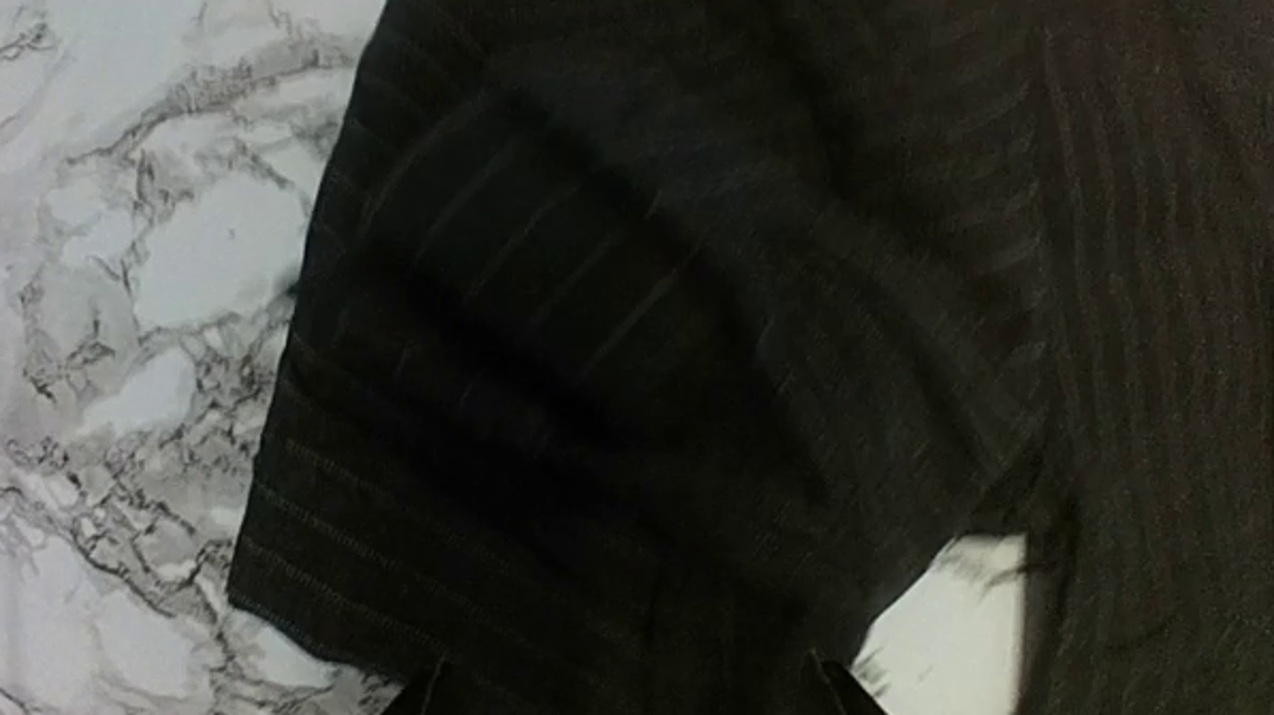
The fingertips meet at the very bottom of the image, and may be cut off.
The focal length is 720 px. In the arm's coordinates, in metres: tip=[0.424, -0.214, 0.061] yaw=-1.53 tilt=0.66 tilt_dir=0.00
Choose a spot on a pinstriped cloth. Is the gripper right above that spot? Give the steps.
Pinstriped cloth: pixel (760, 259)
Spot straight below the gripper: (624, 636)
Gap right in the image ≈ 0.029 m
Gap up in the image ≈ 0.078 m
Image right, in the arm's axes = (cos(yaw), sin(yaw)) = (cos(-1.53), sin(-1.53)) = (0.041, -0.999)
Image up, in the arm's axes = (-sin(yaw), cos(yaw)) = (0.999, 0.041)
Move = gap right × image right + gap up × image up = 0.029 × (0.041, -0.999) + 0.078 × (0.999, 0.041) = (0.079, -0.026) m
New position = tip + move = (0.424, -0.214) + (0.079, -0.026) = (0.503, -0.240) m
Distance to move = √(0.079² + (-0.026)²) = 0.083 m
Lined up (within 0.02 m)? 0.083 ≥ 0.02, so no
